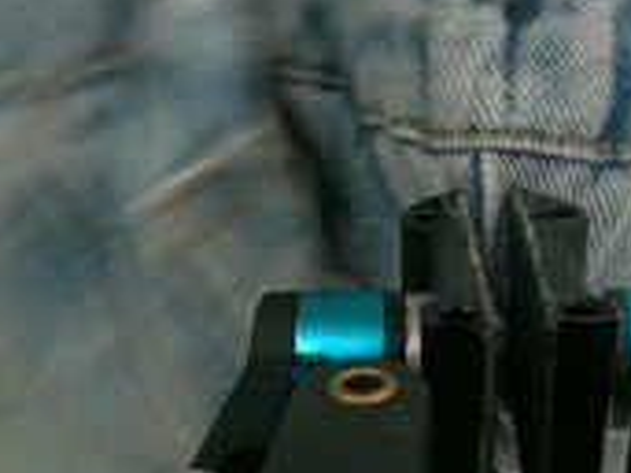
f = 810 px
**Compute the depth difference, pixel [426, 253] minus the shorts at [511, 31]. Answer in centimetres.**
-2.1

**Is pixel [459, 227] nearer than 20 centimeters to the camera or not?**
yes

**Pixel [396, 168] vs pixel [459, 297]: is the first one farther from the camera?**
yes

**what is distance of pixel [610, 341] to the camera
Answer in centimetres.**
8.0

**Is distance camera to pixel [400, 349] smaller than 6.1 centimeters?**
no

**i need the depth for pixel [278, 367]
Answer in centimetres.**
8.7

